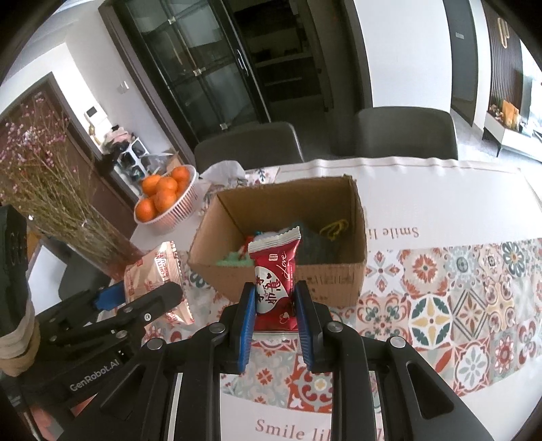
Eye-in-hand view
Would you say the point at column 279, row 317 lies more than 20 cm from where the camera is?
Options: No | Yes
No
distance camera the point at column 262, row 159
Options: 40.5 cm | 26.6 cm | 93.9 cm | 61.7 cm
61.7 cm
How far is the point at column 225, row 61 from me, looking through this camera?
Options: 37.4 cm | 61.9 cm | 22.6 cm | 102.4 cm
102.4 cm
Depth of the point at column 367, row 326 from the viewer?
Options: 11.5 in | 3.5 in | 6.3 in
11.5 in
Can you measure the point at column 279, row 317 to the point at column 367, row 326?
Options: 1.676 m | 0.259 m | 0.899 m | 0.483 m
0.259 m
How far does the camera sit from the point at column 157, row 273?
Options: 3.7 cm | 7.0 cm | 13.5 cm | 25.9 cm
13.5 cm
